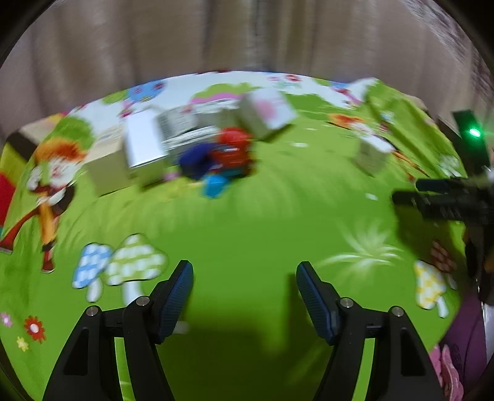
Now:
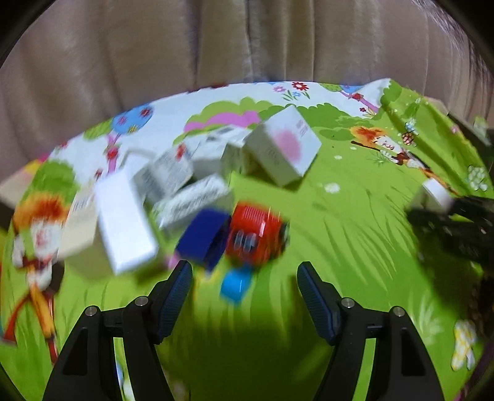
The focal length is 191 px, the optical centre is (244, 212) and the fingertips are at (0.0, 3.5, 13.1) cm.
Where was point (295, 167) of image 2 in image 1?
[269, 124]
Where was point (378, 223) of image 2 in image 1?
[335, 168]
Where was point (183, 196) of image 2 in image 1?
[186, 135]
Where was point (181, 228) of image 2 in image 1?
[182, 153]
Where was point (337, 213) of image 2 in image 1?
[300, 158]
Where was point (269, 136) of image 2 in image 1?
[252, 101]
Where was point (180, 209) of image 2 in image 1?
[183, 141]
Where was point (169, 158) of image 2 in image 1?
[179, 111]
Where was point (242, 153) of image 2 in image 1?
[233, 115]
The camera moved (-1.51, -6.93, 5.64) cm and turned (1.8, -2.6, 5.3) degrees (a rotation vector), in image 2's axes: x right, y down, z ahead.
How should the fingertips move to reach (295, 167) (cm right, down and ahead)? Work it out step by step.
Same point in image 1: (269, 124)
Lens distortion: too large to triangulate
Depth ≈ 17.5 cm
Right of the camera ≈ 5.0 cm
Down from the camera ≈ -4.4 cm
From the fingertips = (right, down, depth) - fingertips = (5.0, -4.4, 17.5) - (0.0, 3.5, 13.1) = (5.0, -7.9, 4.4) cm
Between the fingers? no
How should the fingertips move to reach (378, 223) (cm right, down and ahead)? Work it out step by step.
Same point in image 1: (335, 168)
Lens distortion: too large to triangulate
Depth ≈ 15.5 cm
Right of the camera ≈ 13.4 cm
Down from the camera ≈ 1.1 cm
From the fingertips = (right, down, depth) - fingertips = (13.4, 1.1, 15.5) - (0.0, 3.5, 13.1) = (13.4, -2.4, 2.4) cm
Between the fingers? no
